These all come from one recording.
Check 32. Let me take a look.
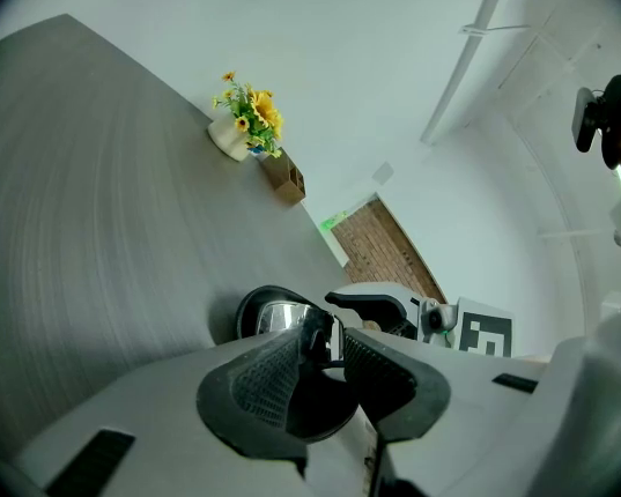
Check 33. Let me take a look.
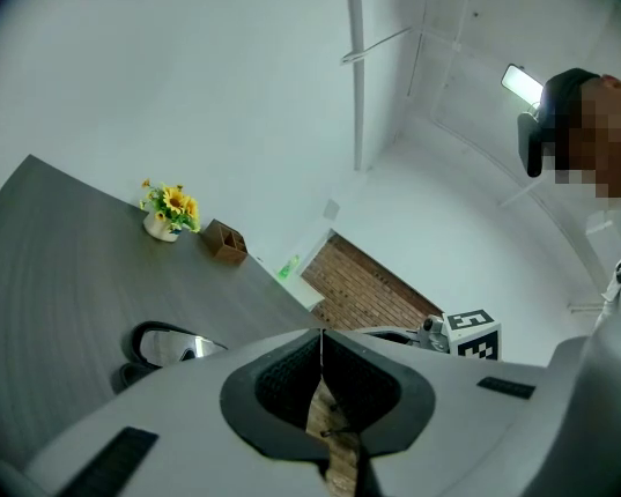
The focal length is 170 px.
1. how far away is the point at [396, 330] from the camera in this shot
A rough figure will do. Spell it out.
Twenty-three centimetres.
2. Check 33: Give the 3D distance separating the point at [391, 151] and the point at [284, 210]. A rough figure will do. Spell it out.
One hundred seventy centimetres.
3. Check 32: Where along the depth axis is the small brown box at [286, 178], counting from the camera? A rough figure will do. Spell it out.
Sixty-three centimetres.
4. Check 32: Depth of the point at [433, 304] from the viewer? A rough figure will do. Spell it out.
Sixteen centimetres.
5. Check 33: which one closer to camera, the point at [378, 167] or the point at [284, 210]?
The point at [284, 210].
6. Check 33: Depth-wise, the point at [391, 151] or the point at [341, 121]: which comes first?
The point at [341, 121].
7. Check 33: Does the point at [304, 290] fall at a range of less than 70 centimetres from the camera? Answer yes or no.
No.
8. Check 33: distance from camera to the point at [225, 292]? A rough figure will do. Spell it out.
Fifty-six centimetres.
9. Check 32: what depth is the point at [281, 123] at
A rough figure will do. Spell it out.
Forty-one centimetres.
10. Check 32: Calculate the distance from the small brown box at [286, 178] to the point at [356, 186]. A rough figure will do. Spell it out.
One hundred thirty-one centimetres.
